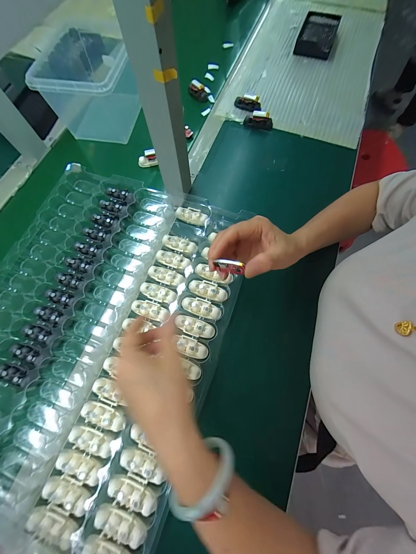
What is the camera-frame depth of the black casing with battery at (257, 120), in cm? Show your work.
Opposite edges: (243, 120), (272, 123)
Real span across the line of sight ≈ 6.5 cm
Apparent span = sqrt((272 - 243)^2 + (123 - 120)^2) = 29 px
Focal length ≈ 210 px
Distance from the camera = focal length * real span / apparent span = 210 * 6.5 / 29 = 47.1 cm
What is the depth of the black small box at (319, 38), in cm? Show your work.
Opposite edges: (323, 13), (310, 58)
Real span across the line of sight ≈ 12.5 cm
Apparent span = sqrt((323 - 310)^2 + (58 - 13)^2) = 47 px
Distance from the camera = focal length * real span / apparent span = 210 * 12.5 / 47 = 55.9 cm
